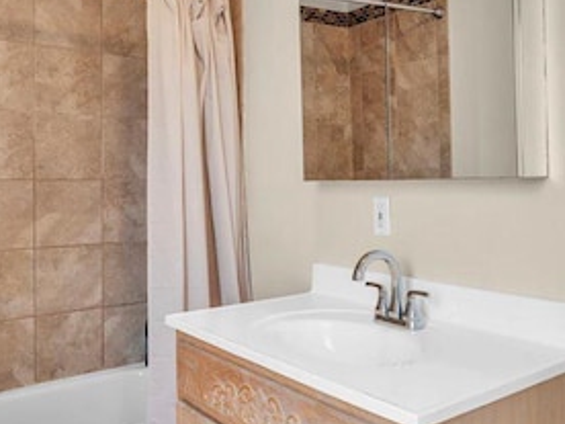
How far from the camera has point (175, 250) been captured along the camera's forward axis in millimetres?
2239

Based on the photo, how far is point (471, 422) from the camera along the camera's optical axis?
3.40 ft

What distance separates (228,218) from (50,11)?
1239mm

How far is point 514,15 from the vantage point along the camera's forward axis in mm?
1322

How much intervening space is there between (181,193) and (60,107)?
0.82 meters

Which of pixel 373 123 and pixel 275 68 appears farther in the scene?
pixel 275 68

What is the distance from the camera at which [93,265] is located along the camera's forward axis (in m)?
2.78

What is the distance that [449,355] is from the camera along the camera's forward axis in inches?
49.4

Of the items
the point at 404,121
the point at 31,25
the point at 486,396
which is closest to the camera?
the point at 486,396

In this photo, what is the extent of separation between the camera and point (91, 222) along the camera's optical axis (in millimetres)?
2771

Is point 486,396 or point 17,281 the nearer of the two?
point 486,396

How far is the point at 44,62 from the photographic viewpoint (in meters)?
2.63

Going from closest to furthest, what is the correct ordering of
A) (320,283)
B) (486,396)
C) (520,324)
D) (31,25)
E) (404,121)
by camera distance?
(486,396)
(520,324)
(404,121)
(320,283)
(31,25)

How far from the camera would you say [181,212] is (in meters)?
2.25

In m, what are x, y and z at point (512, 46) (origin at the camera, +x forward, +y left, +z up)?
(1.34, -0.52, 0.37)

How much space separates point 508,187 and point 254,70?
1.19 meters

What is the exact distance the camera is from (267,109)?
7.28ft

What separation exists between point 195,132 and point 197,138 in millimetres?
24

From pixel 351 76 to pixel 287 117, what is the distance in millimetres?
363

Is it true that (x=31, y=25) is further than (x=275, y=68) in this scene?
Yes

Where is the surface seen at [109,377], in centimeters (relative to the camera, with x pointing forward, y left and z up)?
(273, 75, -72)

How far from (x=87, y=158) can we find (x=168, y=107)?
703 mm

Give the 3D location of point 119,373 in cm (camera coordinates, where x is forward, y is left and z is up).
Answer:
(276, 71, -71)
